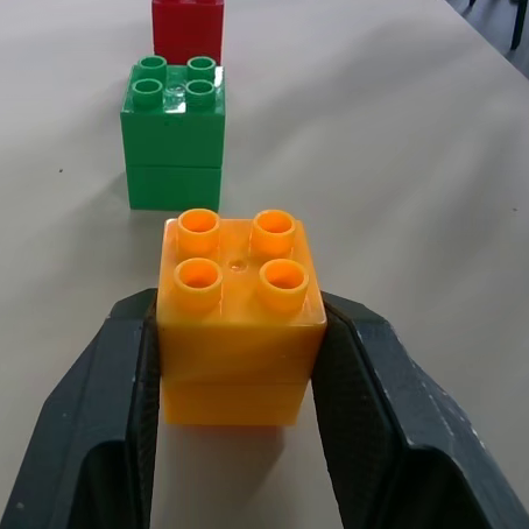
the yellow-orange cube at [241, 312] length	0.044 m
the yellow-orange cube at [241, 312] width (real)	0.030 m
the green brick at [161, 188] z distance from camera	0.157 m
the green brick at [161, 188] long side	0.031 m
